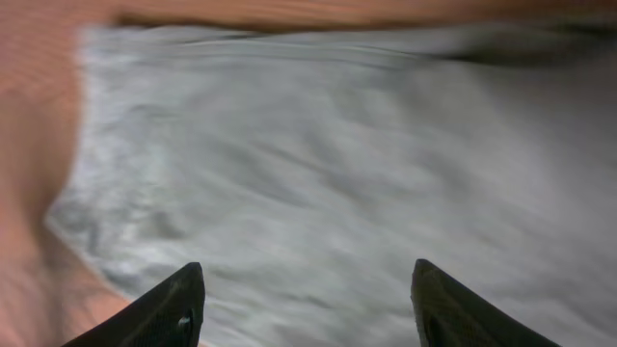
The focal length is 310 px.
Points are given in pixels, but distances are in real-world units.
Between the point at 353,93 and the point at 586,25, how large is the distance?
13.0 centimetres

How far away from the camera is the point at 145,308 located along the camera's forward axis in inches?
2.70

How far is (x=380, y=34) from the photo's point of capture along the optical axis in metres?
0.20

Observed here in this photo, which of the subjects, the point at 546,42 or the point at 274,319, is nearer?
the point at 546,42

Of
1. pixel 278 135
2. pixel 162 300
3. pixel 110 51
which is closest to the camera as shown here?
pixel 162 300

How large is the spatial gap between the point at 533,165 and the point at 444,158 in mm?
49

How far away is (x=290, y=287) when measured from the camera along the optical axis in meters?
0.26

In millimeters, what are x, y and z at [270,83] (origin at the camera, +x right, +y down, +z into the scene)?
(-27, -68, 239)

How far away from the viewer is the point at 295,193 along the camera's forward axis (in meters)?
0.24

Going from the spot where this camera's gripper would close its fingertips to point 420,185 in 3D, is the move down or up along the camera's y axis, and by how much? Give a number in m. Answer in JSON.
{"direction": "up", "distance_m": 0.026}

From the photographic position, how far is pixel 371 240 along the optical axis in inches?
8.89

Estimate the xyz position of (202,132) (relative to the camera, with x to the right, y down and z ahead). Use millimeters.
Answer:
(-88, -34, 269)

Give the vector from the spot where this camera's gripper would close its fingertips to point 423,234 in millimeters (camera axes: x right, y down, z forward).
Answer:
(80, 8, 117)

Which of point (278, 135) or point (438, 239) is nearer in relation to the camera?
point (438, 239)

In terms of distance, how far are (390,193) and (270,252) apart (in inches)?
4.36

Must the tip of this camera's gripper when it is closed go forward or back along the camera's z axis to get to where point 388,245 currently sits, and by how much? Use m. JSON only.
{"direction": "forward", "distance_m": 0.127}

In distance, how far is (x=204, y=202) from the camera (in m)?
0.28

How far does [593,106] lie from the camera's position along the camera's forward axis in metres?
0.17

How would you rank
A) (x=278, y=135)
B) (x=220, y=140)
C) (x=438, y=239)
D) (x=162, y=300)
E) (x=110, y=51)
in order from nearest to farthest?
(x=162, y=300) < (x=438, y=239) < (x=278, y=135) < (x=220, y=140) < (x=110, y=51)

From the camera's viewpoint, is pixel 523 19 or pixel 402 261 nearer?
pixel 523 19

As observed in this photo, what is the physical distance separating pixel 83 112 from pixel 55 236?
0.16m

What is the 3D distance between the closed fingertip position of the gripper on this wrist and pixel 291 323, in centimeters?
18.9

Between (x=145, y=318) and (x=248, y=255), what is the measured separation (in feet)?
0.68

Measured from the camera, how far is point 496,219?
0.19 meters

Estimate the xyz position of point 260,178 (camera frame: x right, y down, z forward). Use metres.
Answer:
(-0.036, 0.005, 0.254)

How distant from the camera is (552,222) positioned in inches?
7.20
